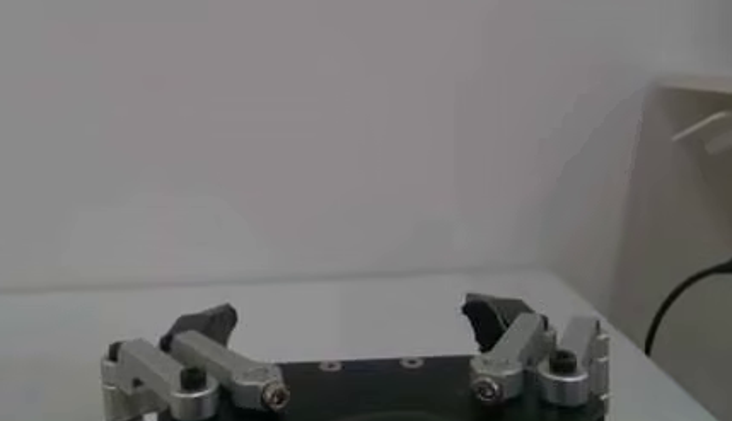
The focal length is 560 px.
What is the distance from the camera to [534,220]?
627 mm

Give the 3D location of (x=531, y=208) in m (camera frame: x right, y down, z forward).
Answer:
(0.177, -0.003, 0.622)

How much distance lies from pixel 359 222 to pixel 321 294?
8.6 centimetres

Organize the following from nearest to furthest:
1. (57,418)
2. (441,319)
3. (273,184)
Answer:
(57,418) → (441,319) → (273,184)

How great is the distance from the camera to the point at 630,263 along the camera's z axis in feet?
2.125

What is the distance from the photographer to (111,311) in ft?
1.830

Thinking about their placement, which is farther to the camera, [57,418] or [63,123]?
[63,123]

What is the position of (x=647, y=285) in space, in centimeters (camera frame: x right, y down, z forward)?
(31.2, 8.3, 65.6)

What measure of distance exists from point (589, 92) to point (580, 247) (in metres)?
0.170

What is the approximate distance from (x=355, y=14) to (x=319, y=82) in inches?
2.96

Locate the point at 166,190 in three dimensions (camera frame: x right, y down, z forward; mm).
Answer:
(-214, -22, 586)

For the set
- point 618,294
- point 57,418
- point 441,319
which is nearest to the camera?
point 57,418

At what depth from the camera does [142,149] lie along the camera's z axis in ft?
1.869

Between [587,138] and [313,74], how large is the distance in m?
0.293

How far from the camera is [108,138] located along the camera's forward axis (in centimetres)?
56.3

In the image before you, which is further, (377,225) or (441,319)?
(377,225)

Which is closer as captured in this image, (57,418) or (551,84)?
(57,418)

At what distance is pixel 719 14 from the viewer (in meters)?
0.569

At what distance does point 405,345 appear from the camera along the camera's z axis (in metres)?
0.491

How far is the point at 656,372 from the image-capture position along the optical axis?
1.462 feet

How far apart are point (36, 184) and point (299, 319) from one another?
318mm

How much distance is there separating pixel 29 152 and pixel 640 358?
0.604 m

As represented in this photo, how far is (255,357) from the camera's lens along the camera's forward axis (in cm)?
47.2
